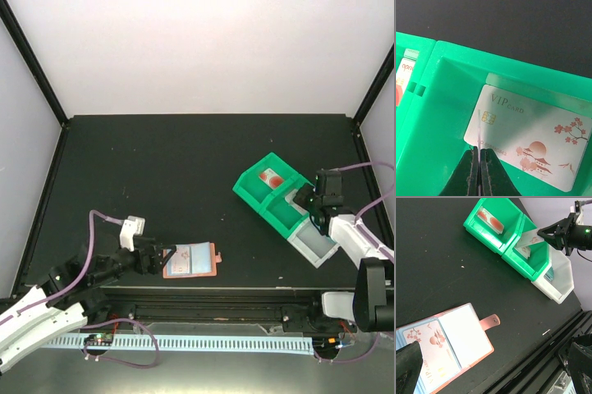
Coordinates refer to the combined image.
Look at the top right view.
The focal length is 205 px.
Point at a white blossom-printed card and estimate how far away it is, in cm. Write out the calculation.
Location: (533, 138)
Opposite edges: (470, 117), (582, 156)
Size in pixels = √((582 - 470)² + (156 - 117)²) = 119 px
True size ≈ 8.8 cm
Depth = focal length × true size / size in pixels = 205 × 8.8 / 119 = 15.2 cm
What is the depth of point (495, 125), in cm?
16.7
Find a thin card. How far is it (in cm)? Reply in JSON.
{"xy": [479, 130], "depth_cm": 17.1}
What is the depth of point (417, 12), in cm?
26.3
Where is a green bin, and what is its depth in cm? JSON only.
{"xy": [439, 68], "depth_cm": 12.8}
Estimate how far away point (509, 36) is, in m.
0.197
